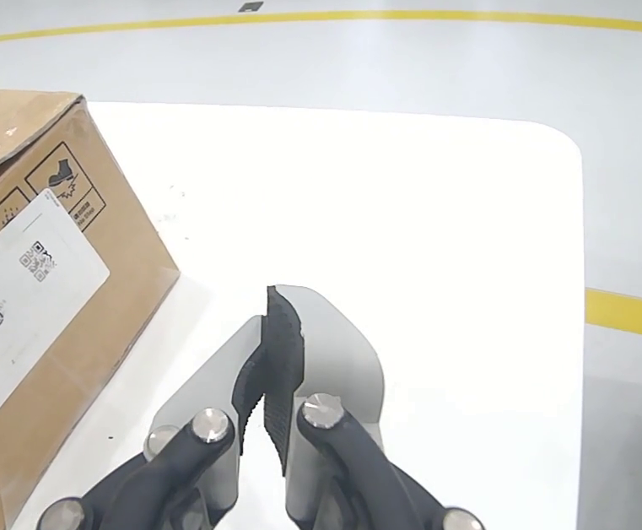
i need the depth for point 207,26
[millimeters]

The distance from the camera to point 207,26 is 2235 mm.

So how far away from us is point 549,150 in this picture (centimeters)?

The range from the camera to point 549,150 is 40.5 cm.

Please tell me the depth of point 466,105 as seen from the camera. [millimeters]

The distance between the lens and point 466,105 is 1575 mm.

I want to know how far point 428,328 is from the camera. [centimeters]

The camera is separated from point 428,328 by 29.8 cm.

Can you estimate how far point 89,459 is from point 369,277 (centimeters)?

The direct distance between point 369,277 and point 89,459 works out to 25.0 cm.

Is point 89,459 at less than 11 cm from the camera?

no

